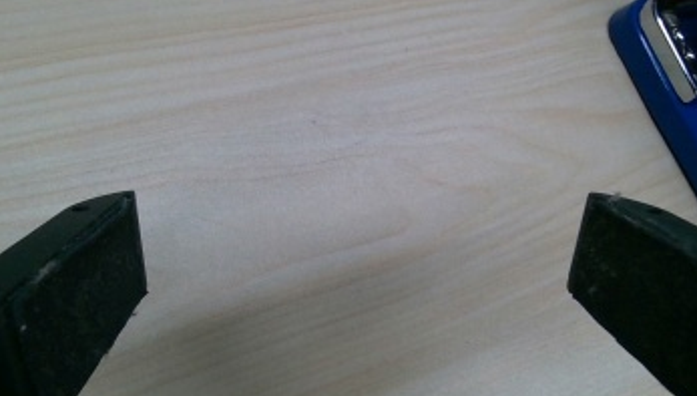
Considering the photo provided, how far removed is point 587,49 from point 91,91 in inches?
7.42

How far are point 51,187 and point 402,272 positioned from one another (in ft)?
0.365

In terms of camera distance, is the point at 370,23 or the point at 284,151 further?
the point at 370,23

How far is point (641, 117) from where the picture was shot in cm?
17.5

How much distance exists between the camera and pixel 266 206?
138 mm

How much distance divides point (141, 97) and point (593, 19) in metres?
0.183

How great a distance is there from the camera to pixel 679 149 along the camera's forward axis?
6.54 inches

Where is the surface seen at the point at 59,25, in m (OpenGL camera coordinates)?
(-0.100, 0.060, -0.146)

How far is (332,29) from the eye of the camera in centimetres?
16.4

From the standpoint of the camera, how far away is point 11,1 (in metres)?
0.146

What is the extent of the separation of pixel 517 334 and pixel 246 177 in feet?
0.325

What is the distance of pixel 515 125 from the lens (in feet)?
0.538

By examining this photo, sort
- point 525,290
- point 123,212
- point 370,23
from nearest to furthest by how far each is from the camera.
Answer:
point 123,212, point 525,290, point 370,23

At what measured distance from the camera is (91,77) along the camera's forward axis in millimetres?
142

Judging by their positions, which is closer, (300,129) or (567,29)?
(300,129)

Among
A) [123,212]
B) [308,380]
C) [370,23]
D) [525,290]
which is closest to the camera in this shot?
[123,212]

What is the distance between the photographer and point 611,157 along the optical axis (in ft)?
0.546

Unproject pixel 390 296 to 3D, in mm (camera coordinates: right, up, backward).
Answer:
(13, -31, -135)

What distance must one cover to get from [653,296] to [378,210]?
0.081 meters

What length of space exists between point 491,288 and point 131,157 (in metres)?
0.122

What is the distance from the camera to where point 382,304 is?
13.4cm

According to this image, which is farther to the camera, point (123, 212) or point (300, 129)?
point (300, 129)

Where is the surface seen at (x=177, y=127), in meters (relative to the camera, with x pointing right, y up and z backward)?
(-0.056, 0.023, -0.141)
